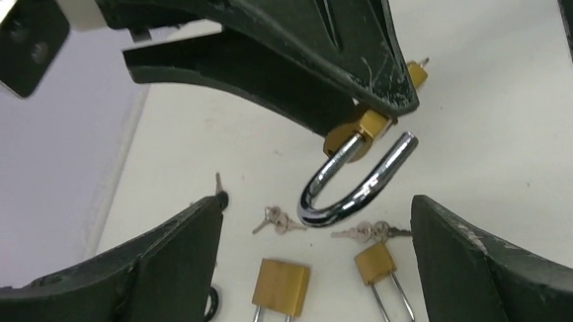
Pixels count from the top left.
> Where's the brass padlock @ (375, 263) relative to the claw, left or right? Format: JSON
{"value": "right"}
> Would the brass padlock @ (375, 263) remain out ahead of the end effector after it moves 20 mm forward? Format: JSON
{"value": true}
